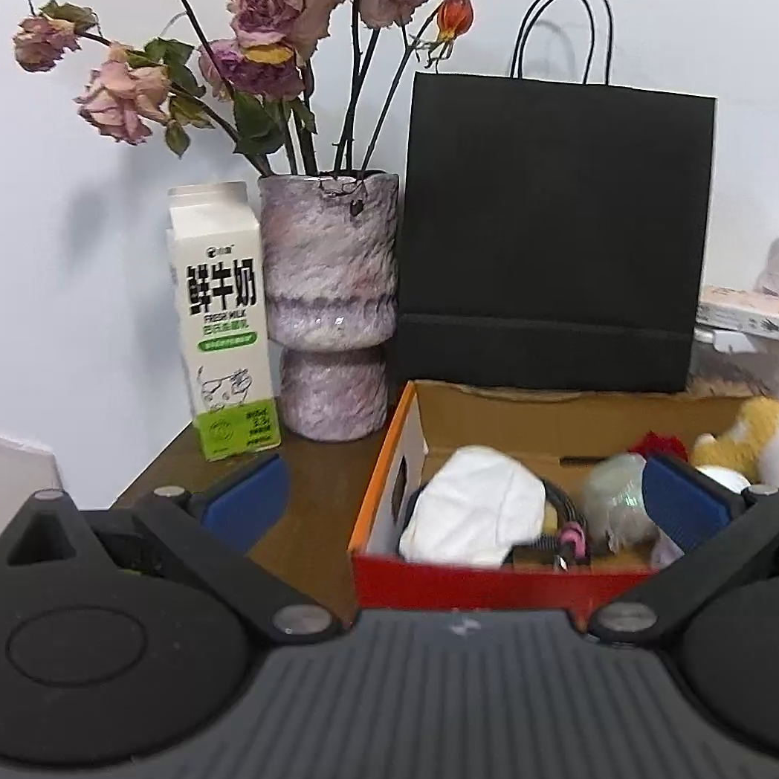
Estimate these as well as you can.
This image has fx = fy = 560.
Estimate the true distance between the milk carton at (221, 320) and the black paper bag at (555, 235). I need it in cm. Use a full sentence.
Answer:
distance from the milk carton at (221, 320) to the black paper bag at (555, 235) is roughly 28.1 cm
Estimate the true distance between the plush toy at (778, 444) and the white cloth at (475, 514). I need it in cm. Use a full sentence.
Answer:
distance from the plush toy at (778, 444) to the white cloth at (475, 514) is roughly 22.6 cm
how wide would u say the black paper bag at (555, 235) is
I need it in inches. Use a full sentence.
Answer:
The true width of the black paper bag at (555, 235) is 9.9 in.
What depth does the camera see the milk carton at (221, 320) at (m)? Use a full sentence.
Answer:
The distance between the lens and the milk carton at (221, 320) is 0.420 m.
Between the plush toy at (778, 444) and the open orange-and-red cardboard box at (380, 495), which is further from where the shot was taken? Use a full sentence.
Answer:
Of the open orange-and-red cardboard box at (380, 495) and the plush toy at (778, 444), the more remote from the camera is the plush toy.
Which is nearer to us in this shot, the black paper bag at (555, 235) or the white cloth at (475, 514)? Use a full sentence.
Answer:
Between the black paper bag at (555, 235) and the white cloth at (475, 514), the one closer to the camera is the white cloth.
